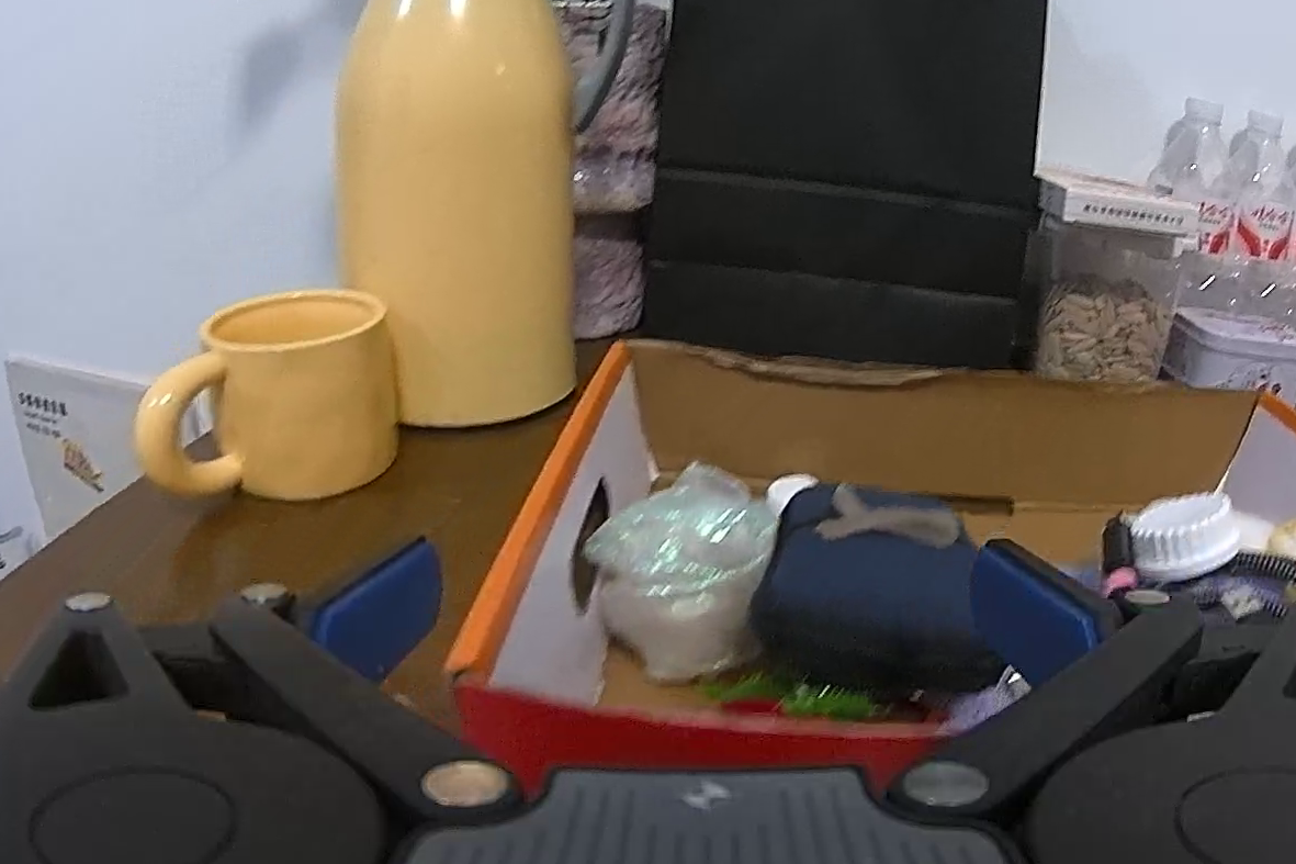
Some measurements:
Prompt: Someone told to hand over the left one of the pale iridescent pouch and the yellow mug, as seen in this photo, gives the pale iridescent pouch. Was that wrong?
Response: yes

Prompt: If you scatter-plot the objects' pixel coordinates on matplotlib's default y-up axes without inverting them, which of the pale iridescent pouch or the yellow thermos jug is plotted lower?
Response: the yellow thermos jug

Prompt: If I stand where the camera is, which way do I move my hand to go from the yellow mug to the seed jar, right or left?
Response: right

Prompt: If a function returns true when its first argument is farther from the camera, does `check(the yellow mug, the seed jar)` return true?
Response: no

Prompt: After turning the printed photo 360 degrees, which side of the yellow thermos jug is the pale iridescent pouch on, left or right?
Response: right

Prompt: A scan reads the image's pixels row by row starting from the bottom. Which does it reach first, the yellow thermos jug or the pale iridescent pouch?
Response: the pale iridescent pouch

